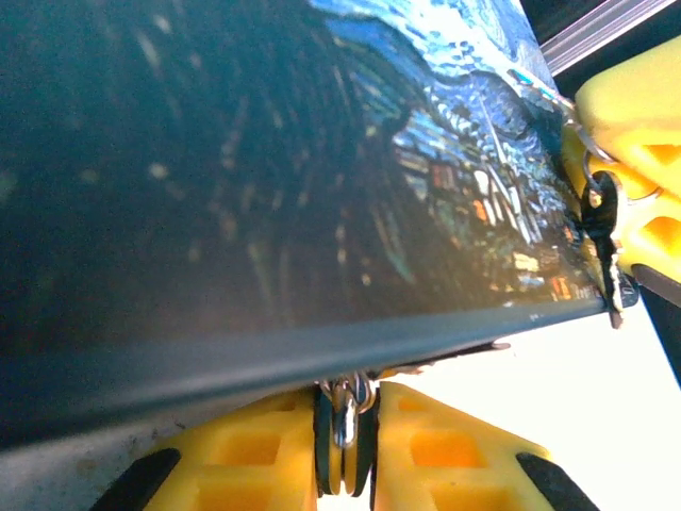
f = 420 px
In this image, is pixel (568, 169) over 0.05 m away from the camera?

Yes

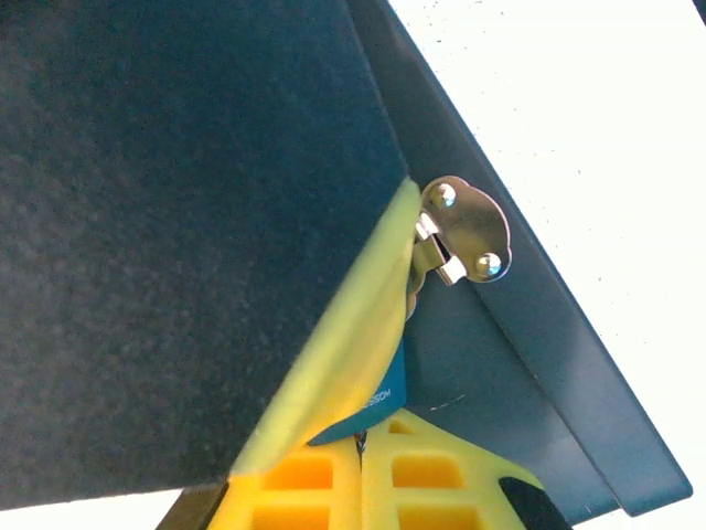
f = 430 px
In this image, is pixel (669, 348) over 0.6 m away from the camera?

No

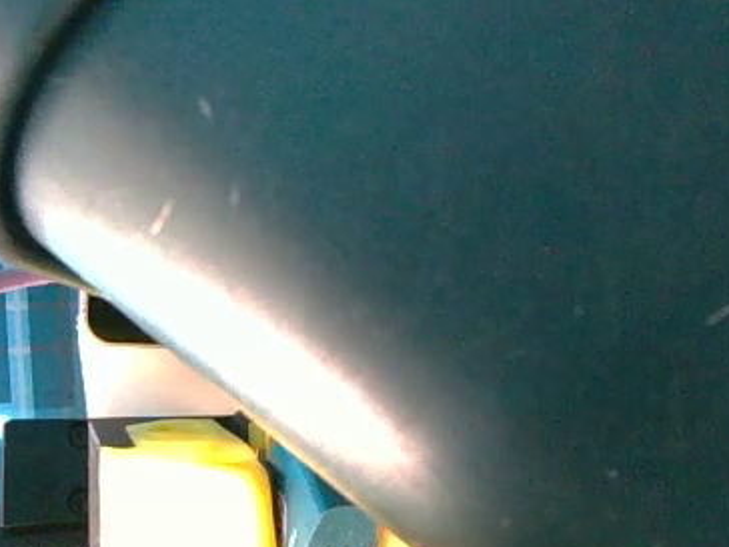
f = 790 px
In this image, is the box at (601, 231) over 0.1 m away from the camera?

No

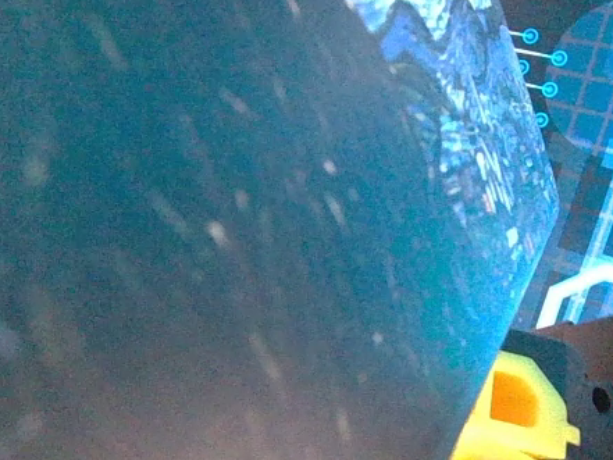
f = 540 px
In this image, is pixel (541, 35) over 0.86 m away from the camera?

No

